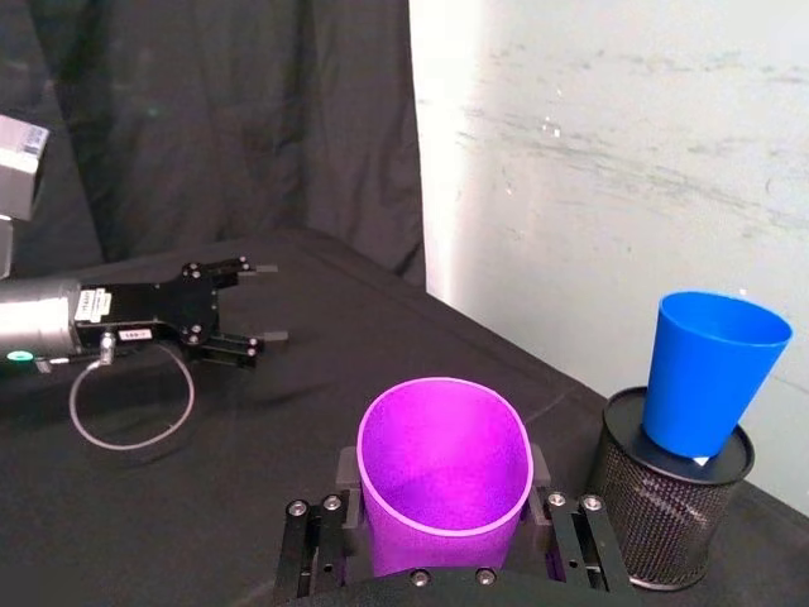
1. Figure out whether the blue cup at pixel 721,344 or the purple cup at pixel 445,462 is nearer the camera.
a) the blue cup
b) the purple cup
b)
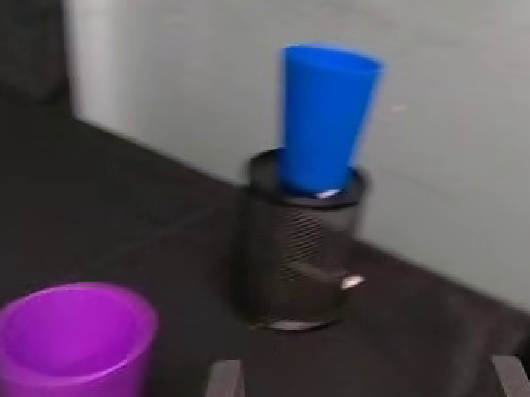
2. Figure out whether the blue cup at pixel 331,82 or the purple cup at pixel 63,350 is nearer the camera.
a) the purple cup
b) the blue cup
a)
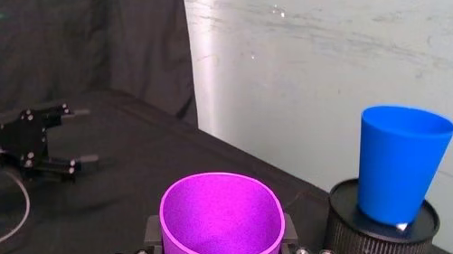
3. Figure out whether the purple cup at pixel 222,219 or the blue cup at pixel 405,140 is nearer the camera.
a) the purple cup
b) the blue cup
a)
